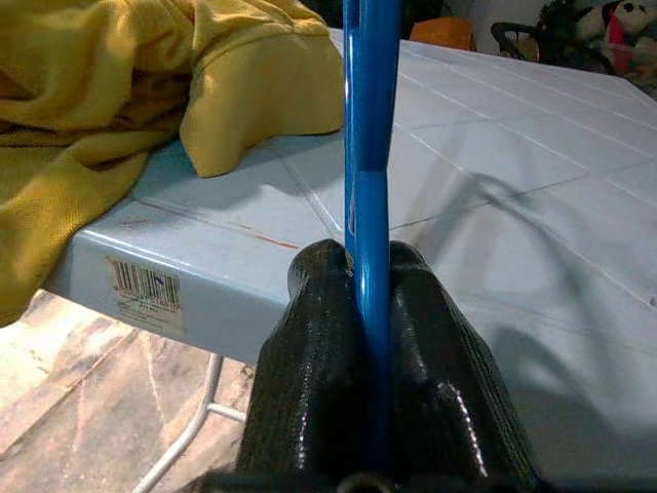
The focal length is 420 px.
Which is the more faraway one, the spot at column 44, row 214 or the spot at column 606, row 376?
The spot at column 44, row 214.
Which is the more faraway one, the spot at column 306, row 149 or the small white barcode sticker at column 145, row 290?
The spot at column 306, row 149.
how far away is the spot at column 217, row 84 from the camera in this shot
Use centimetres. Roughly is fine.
21 centimetres.
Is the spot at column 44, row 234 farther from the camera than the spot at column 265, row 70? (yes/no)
No.
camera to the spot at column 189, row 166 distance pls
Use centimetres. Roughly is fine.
22 centimetres.
